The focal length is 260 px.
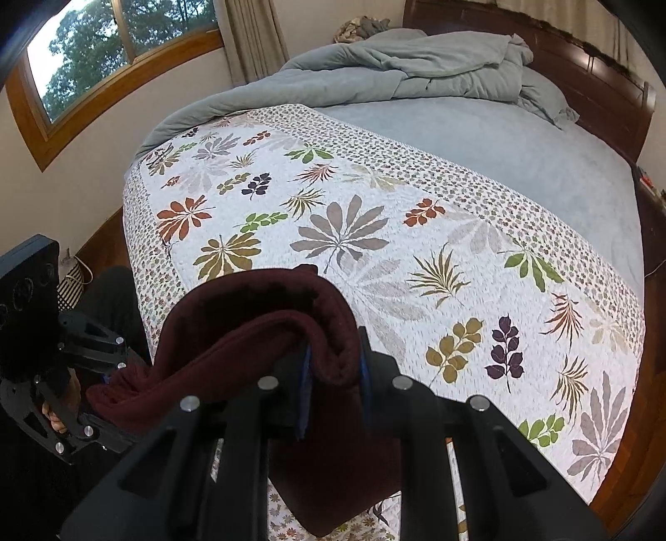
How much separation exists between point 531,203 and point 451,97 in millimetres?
688

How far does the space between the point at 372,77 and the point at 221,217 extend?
0.793 metres

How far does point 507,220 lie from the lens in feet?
1.384

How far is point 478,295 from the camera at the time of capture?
34.5 centimetres

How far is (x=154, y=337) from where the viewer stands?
38.2cm

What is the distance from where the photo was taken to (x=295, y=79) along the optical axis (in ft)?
2.804

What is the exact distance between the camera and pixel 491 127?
656 mm

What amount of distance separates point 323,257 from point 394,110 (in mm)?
708

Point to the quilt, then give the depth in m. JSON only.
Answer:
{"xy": [416, 257], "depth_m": 0.403}

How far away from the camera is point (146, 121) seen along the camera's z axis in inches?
42.44

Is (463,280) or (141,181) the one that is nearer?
(463,280)

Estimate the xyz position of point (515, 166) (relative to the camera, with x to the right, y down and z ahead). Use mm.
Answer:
(499, -299, 529)

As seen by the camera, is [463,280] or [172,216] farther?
[172,216]

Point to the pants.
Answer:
[249, 333]

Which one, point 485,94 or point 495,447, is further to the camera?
point 485,94

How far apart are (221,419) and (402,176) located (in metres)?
0.587

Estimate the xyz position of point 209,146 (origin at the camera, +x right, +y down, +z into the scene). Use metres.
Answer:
(-0.438, -0.450, 0.737)

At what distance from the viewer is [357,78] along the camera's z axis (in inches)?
30.69

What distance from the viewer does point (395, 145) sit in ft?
2.090
